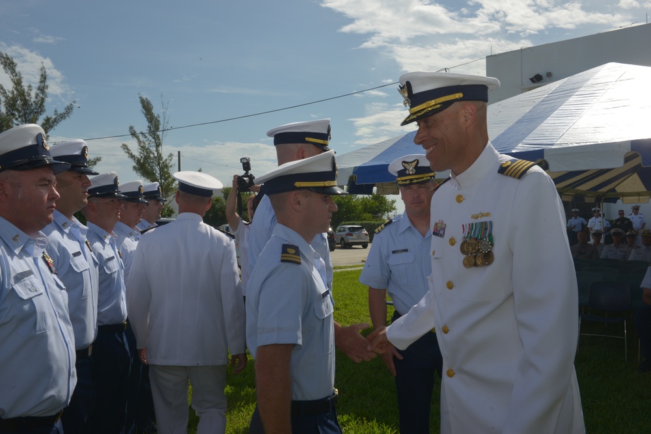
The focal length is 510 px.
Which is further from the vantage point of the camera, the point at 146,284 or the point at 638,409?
the point at 638,409

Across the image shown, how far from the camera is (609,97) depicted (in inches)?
253

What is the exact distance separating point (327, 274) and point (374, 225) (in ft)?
123

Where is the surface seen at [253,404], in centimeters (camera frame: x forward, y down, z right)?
(543, 201, -77)

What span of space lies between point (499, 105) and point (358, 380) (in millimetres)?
5032

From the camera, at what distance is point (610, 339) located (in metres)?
8.22

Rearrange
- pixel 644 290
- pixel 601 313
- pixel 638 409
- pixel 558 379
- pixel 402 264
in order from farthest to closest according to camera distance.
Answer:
pixel 601 313
pixel 644 290
pixel 638 409
pixel 402 264
pixel 558 379

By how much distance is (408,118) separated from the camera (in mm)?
2283

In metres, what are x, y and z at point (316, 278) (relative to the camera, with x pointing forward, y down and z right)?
(2.31, 0.28, -0.04)

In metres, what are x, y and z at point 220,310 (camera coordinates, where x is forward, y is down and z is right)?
(4.19, 0.77, -0.87)

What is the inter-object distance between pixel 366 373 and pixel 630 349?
4147 millimetres

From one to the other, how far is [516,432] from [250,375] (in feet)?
16.9

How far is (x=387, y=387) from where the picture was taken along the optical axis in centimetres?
595

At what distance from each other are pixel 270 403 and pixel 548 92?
732 cm

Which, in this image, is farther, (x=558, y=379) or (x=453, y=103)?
(x=453, y=103)

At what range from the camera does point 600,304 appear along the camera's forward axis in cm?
747

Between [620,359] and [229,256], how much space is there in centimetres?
588

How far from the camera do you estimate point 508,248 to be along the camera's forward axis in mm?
1901

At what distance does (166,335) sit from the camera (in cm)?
399

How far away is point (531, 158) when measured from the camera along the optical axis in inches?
212

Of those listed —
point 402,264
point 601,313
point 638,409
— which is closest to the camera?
point 402,264

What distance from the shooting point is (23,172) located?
263 centimetres

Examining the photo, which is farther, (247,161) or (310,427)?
(247,161)
